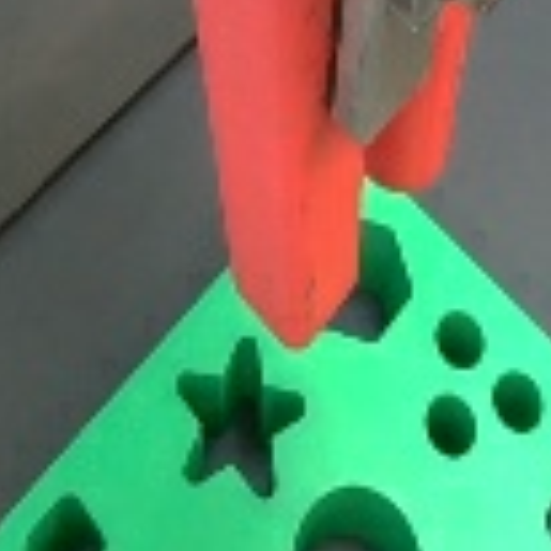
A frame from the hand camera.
1. How far from the camera would you say the spot at pixel <136, 61> is?
(A) 47.8 cm (B) 25.0 cm (C) 13.0 cm (D) 6.8 cm
A
2. Say whether the spot at pixel <532, 510> sits closer to the lens than the spot at pixel <275, 34> does.
(A) Yes (B) No
B
3. For the spot at pixel <328, 270> and the spot at pixel <457, 452>, which is farther from the camera?
(A) the spot at pixel <457, 452> (B) the spot at pixel <328, 270>
A
4. Distance of the spot at pixel <66, 403> from camera < 89 cm?
(A) Yes (B) No
A
5. If I'm looking through this camera, how far away is the spot at pixel <232, 334>?
(A) 73.9 cm (B) 37.9 cm
B
6. Distance between the spot at pixel <136, 61> and the spot at pixel <328, 270> please
(A) 16.0 cm (B) 31.8 cm
B
